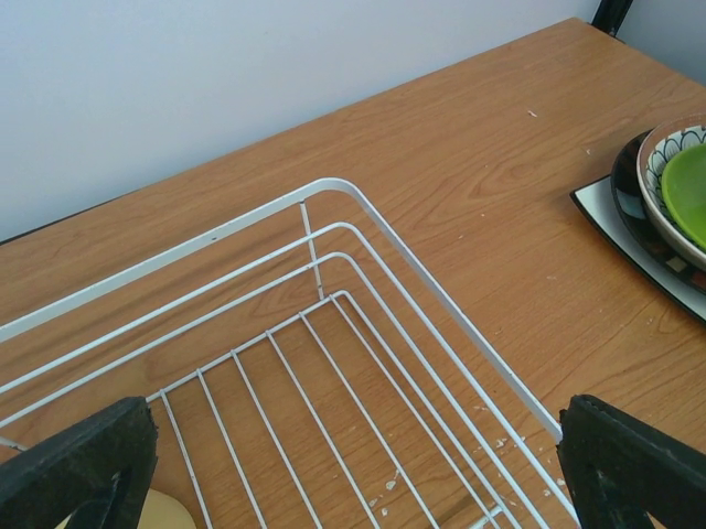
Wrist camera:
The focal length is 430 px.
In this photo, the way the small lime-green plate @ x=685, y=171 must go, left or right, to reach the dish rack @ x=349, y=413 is left.
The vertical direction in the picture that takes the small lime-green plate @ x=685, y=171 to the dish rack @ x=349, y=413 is down.
